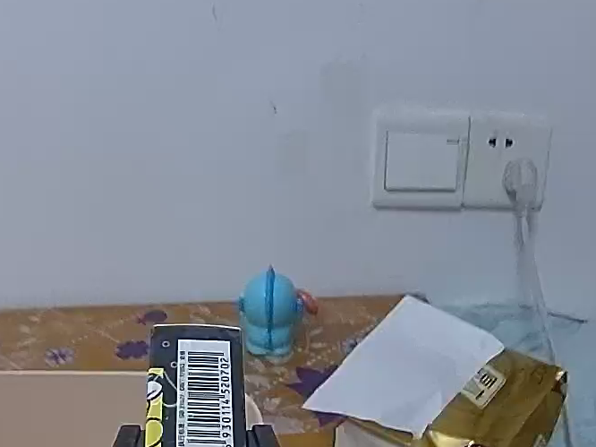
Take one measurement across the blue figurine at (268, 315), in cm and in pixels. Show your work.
Real span ≈ 5.0 cm
Opposite edges: (240, 297), (293, 330)
Span in the image = √((293 − 240)² + (330 − 297)²) = 62 px
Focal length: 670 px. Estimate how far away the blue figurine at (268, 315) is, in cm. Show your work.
Depth = focal length × real span / span in the image = 670 × 5.0 / 62 = 54.0 cm
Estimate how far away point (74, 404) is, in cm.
32.4
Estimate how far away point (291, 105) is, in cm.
54.7
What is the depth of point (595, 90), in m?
0.529
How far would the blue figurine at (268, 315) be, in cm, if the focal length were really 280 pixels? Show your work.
Depth = focal length × real span / span in the image = 280 × 5.0 / 62 = 22.6 cm
